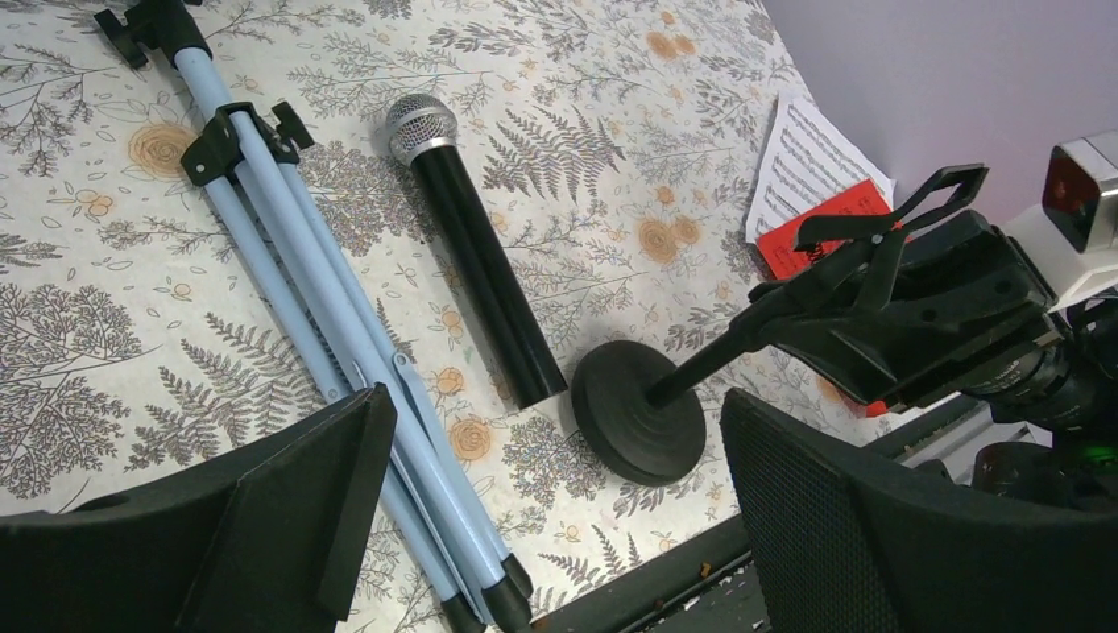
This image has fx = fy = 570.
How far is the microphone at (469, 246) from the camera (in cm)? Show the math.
Actual size ≈ 22.0 cm
Opposite edges: (407, 96), (535, 403)
Size in the image = √((535 - 407)² + (403 - 96)²) = 333 px
Distance = focal length · actual size / size in the image = 570 · 22.0 / 333 = 37.7 cm
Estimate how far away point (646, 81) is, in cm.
59.1
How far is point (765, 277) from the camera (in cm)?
55.9
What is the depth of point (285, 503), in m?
0.092
